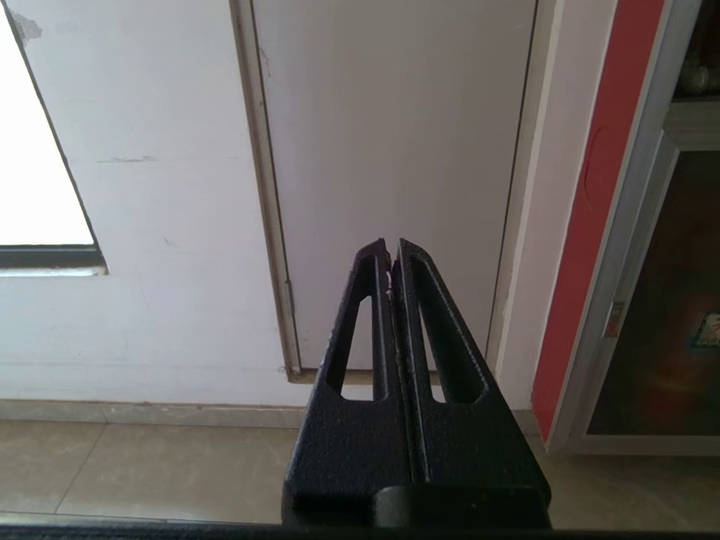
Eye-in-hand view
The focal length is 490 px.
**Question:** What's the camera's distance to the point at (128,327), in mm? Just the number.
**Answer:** 1315

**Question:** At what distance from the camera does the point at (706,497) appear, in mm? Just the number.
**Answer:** 1218

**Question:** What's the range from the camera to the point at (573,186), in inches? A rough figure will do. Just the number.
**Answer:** 40

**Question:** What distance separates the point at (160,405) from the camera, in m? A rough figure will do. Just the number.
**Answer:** 1.47

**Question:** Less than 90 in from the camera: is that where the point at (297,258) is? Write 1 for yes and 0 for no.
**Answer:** 1

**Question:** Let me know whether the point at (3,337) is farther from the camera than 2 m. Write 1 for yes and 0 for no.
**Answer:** 0

